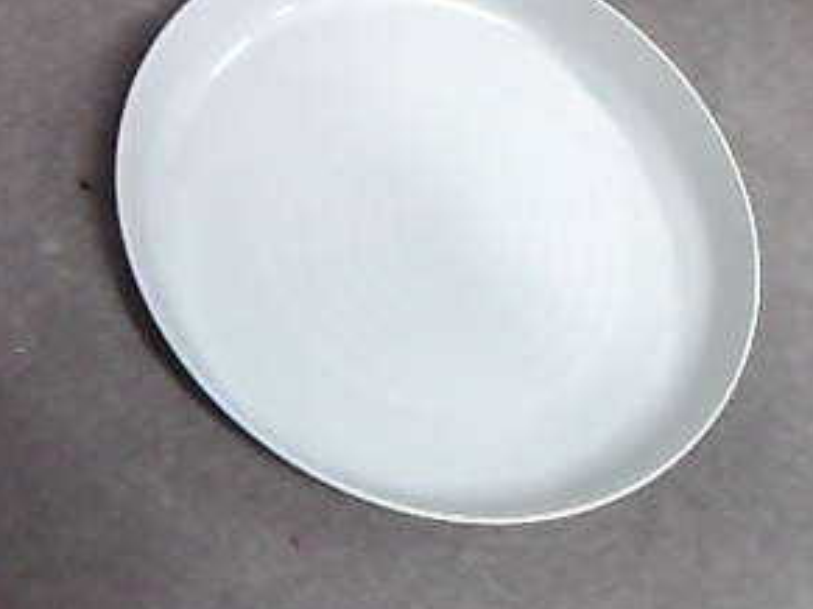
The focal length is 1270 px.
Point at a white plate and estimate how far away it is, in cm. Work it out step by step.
Location: (440, 219)
Opposite edges: (137, 75), (739, 376)
Apparent size = √((739 − 137)² + (376 − 75)²) = 673 px
Real size ≈ 18.8 cm
Distance = focal length × real size / apparent size = 1270 × 18.8 / 673 = 35.5 cm
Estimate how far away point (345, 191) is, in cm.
36.4
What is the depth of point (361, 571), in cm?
33.1
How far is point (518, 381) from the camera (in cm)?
36.3
